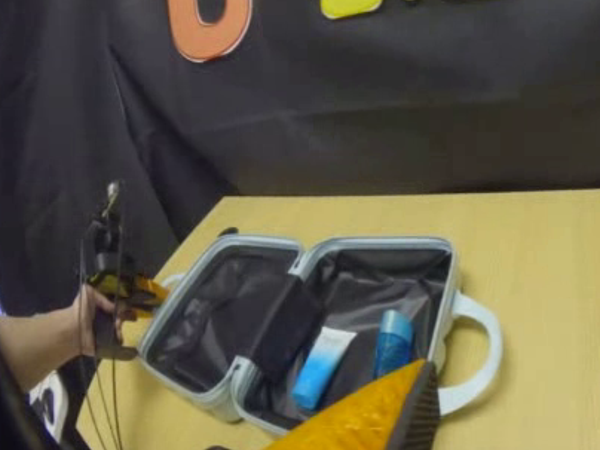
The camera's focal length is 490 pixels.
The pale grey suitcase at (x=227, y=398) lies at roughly 22.5 in from the camera.
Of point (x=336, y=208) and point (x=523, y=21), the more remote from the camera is point (x=336, y=208).
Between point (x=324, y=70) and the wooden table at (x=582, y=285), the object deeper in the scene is point (x=324, y=70).
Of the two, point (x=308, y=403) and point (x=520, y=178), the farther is point (x=520, y=178).
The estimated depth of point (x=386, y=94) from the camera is 31.0 in.
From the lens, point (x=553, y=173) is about 29.1 in away.
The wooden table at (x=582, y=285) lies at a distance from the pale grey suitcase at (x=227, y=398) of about 19.5 in.
